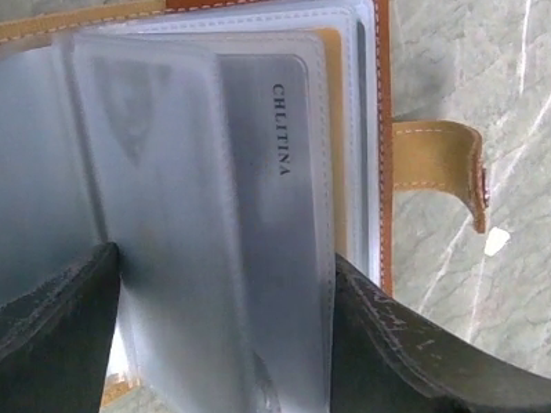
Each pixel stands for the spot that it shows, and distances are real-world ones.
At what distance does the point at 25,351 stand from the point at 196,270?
0.188ft

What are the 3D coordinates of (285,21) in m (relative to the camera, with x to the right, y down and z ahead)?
(0.002, -0.045, 0.145)

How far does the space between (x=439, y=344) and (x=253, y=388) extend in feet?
0.21

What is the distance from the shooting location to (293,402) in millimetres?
139

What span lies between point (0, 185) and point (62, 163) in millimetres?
15

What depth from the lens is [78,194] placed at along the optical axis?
0.14 metres

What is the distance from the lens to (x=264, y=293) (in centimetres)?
13.6

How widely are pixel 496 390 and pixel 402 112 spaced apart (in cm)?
11.9

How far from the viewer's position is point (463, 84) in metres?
0.18

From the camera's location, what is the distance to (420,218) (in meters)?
0.19

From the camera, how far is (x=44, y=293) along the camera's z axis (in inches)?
4.18

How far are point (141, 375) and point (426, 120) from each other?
0.11 m

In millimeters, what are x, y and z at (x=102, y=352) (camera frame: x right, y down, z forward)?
(-38, 32, 129)

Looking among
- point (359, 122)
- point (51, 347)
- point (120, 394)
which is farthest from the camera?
point (120, 394)

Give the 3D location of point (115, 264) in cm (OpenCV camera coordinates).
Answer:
(-3.8, 1.4, 13.9)

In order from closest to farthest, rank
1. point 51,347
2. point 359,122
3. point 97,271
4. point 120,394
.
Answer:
1. point 51,347
2. point 97,271
3. point 359,122
4. point 120,394

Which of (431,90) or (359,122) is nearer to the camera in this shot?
(359,122)

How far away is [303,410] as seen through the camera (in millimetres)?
137

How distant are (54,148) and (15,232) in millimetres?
21

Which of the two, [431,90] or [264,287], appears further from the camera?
[431,90]

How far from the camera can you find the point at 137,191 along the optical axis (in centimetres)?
13.6

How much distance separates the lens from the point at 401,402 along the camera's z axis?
0.07 meters

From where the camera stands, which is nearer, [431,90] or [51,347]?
[51,347]
